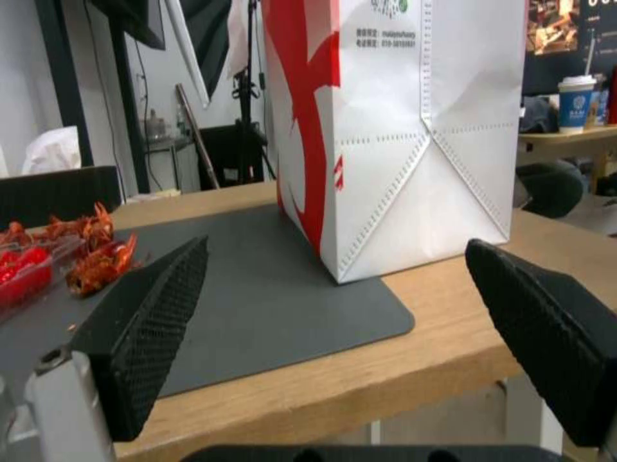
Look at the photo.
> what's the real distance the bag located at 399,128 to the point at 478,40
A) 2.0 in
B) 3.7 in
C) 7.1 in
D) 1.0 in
B
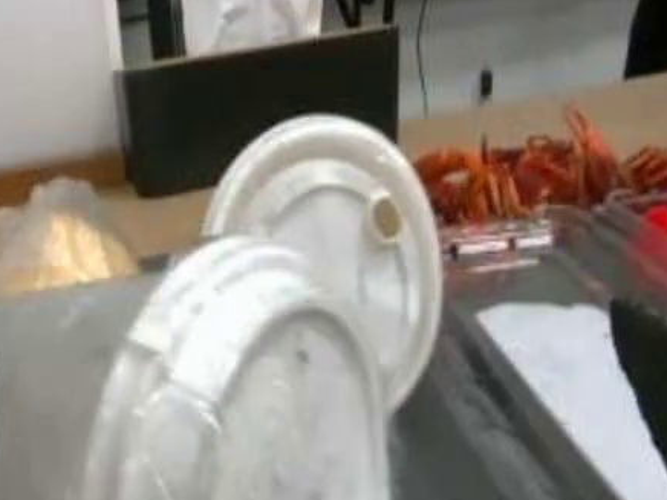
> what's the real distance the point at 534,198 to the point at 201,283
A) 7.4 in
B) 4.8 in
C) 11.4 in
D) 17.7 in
C
